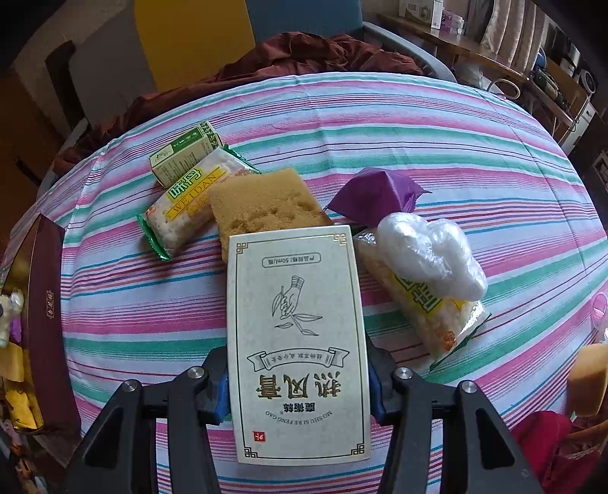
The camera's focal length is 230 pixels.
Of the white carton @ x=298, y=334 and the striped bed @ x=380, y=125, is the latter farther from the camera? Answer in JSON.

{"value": true}

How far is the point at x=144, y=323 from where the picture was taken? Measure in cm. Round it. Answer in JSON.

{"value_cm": 15}

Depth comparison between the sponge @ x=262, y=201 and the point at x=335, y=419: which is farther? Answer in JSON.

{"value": "sponge @ x=262, y=201"}

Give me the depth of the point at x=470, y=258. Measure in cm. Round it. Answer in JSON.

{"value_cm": 9}

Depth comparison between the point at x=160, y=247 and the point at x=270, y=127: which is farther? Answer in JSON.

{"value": "point at x=270, y=127"}

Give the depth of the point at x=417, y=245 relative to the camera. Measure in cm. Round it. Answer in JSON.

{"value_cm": 9}

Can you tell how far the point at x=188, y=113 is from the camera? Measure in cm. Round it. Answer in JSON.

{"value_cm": 25}

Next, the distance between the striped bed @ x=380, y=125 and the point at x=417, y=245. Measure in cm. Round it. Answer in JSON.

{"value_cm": 18}

